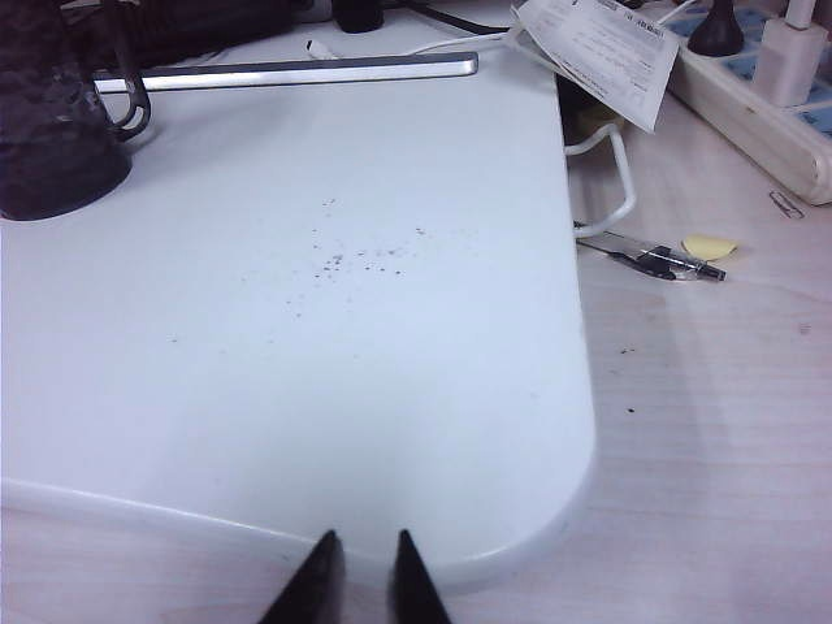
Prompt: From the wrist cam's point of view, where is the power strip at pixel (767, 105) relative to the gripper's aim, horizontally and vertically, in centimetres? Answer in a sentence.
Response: The move is 20.6 cm to the right and 0.1 cm up.

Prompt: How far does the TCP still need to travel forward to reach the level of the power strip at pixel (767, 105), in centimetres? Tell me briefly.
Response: Close to 30.4 cm.

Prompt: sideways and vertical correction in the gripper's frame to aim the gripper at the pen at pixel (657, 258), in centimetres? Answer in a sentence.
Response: To center the pen at pixel (657, 258) on the tool axis, the gripper moves 12.5 cm to the right and 5.5 cm down.

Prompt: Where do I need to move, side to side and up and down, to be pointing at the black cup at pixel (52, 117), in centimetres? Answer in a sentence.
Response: Correction is 17.2 cm to the left and 1.3 cm up.

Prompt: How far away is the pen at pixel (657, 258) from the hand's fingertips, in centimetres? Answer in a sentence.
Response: The gap is 25.4 cm.

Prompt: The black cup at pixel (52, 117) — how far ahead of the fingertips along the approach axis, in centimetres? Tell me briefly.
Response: 22.2 cm from the fingertips.

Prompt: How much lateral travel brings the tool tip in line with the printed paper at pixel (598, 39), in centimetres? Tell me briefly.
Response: Probably 11.4 cm to the right.

